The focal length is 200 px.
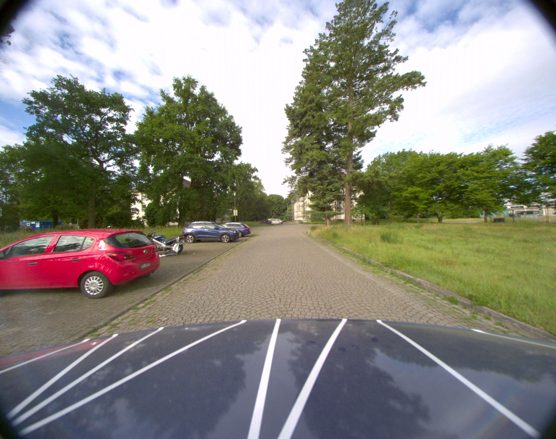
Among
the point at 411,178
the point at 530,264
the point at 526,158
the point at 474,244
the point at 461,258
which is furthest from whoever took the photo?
the point at 411,178

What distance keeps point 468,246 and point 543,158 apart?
22.5 meters

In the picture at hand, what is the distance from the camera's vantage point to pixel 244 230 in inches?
749

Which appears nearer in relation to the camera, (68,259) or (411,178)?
(68,259)

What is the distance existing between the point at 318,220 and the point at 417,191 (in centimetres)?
2767

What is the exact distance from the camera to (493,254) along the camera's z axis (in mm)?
6940

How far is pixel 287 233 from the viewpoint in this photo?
77.7ft

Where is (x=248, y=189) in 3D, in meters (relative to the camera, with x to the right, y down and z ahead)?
(-11.62, -12.11, 73.92)

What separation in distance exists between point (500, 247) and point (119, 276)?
14337mm

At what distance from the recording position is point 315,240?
16079 millimetres

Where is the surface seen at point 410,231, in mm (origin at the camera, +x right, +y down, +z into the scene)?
(10582, 803, 15776)

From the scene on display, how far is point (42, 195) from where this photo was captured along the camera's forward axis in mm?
18692

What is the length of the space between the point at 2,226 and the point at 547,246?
2390 inches

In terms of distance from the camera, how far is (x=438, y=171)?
2701cm

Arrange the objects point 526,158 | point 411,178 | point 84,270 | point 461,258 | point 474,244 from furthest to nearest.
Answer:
point 411,178, point 526,158, point 474,244, point 461,258, point 84,270

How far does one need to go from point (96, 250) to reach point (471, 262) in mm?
10599

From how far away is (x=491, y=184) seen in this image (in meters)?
22.9

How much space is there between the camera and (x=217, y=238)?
47.0ft

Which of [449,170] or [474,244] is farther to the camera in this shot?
[449,170]

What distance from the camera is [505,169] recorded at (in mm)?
24283

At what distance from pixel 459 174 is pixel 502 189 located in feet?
15.9

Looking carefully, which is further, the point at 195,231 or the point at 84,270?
the point at 195,231

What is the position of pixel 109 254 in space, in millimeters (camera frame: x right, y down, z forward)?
(-3739, 734, 4303)
